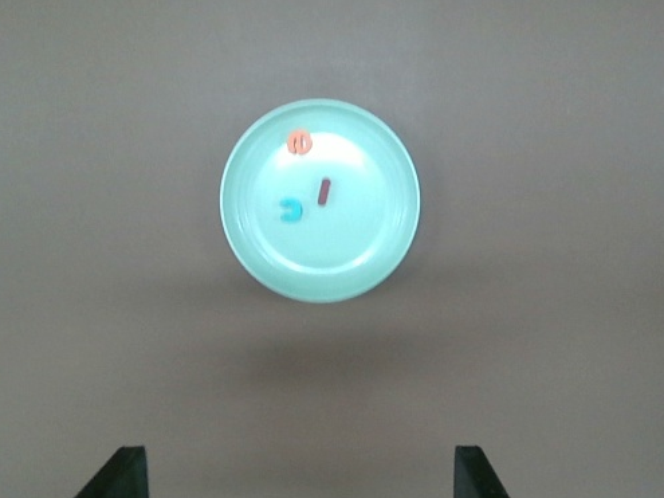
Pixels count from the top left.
The spot at (514,281) has a depth from the camera of 22 in.
The 3D distance between the spot at (282,262) and the spot at (542,449) comes to 14 in.
Relative to the camera, the spot at (195,38) sits at a depth of 20 in.
The spot at (32,385) sits 22 in from the camera.
From the spot at (32,385) to the spot at (0,117) it is 11 in.
The estimated distance from the spot at (195,38) to the spot at (338,73) is 6 in.
The distance between the lens and the spot at (338,73) is 20 in.
The spot at (0,117) appears at a camera distance of 21 in.
